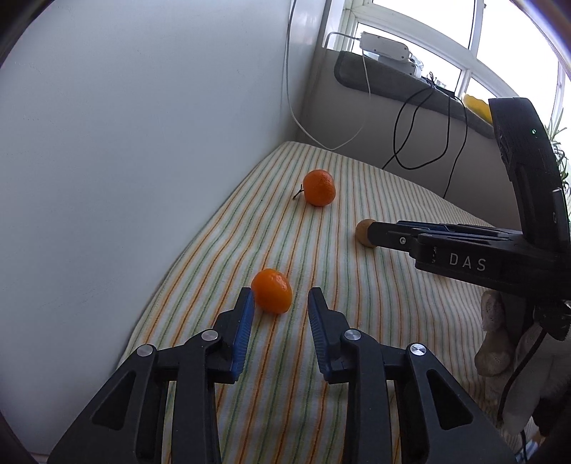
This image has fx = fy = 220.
nearer of the point at x=338, y=257 and the point at x=331, y=63: the point at x=338, y=257
range the point at x=330, y=299 to the point at x=397, y=96: 43.8 cm
depth to the point at x=397, y=160: 41.2 cm
lens-to-point at x=271, y=207 distance: 21.2 cm
the point at x=301, y=172 behind the point at x=330, y=299 (depth): 12.4 cm
the point at x=397, y=96 depth estimate: 34.0 cm
